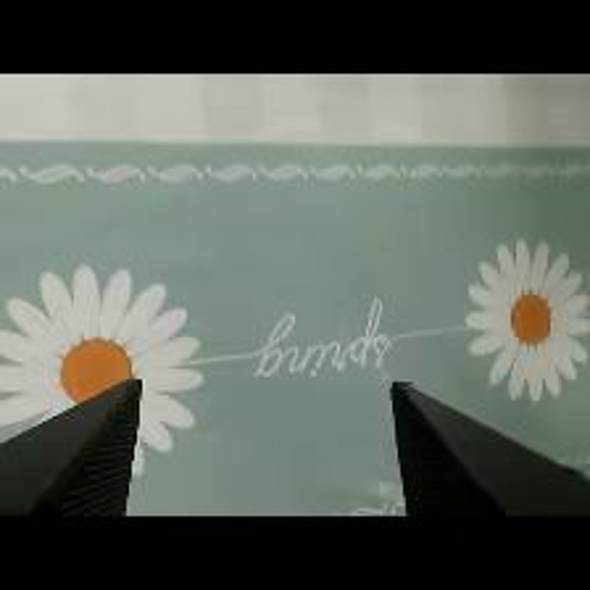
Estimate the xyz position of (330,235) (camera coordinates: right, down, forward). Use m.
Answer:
(0.036, -0.045, 0.409)

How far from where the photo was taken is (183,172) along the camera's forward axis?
37.4 cm

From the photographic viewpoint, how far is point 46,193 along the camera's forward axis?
0.344 m

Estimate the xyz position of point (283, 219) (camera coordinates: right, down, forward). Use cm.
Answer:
(0.5, -5.4, 39.7)

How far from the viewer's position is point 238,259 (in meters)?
0.384

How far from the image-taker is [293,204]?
40.0 centimetres

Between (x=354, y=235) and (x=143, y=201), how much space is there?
5.45 inches

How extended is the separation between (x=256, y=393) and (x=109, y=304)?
0.103m

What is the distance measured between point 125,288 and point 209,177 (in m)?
0.084

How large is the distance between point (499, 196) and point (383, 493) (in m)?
0.230

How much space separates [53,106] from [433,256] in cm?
26.0

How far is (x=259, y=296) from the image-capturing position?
1.273 feet

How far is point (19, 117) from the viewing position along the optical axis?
0.341 meters

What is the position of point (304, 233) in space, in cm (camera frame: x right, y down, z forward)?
(1.8, -4.6, 40.2)

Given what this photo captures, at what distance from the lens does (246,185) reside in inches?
15.31

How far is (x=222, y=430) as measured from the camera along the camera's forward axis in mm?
375

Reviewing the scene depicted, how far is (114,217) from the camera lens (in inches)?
14.05

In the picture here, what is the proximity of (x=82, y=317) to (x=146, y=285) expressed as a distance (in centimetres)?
3.9
